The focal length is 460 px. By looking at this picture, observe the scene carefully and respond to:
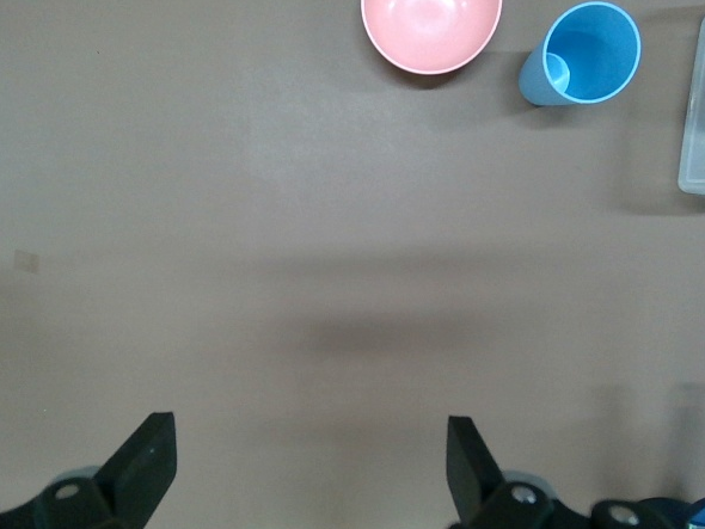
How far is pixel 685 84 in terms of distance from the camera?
0.499 meters

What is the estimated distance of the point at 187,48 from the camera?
0.500 m

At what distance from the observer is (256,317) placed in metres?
0.555

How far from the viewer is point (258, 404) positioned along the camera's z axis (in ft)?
1.892

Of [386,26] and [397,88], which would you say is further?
[397,88]

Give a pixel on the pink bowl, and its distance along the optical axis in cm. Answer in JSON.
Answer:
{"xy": [429, 18], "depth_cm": 47.8}

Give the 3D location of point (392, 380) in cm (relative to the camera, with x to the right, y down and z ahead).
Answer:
(4.9, 14.1, 56.7)

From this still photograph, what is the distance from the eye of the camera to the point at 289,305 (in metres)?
0.552

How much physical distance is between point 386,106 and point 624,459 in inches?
20.53

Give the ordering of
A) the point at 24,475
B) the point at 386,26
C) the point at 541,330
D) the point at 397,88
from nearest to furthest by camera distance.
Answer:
the point at 386,26 → the point at 397,88 → the point at 541,330 → the point at 24,475

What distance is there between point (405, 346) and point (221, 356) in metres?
0.225

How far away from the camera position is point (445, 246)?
1.757 feet

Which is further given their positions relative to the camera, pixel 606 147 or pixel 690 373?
pixel 690 373

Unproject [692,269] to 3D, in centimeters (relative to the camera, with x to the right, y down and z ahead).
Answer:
(39.3, 0.5, 53.6)

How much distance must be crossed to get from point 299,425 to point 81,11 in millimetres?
540

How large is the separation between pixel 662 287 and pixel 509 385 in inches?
8.28

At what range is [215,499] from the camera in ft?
1.981

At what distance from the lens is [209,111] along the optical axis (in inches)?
20.15
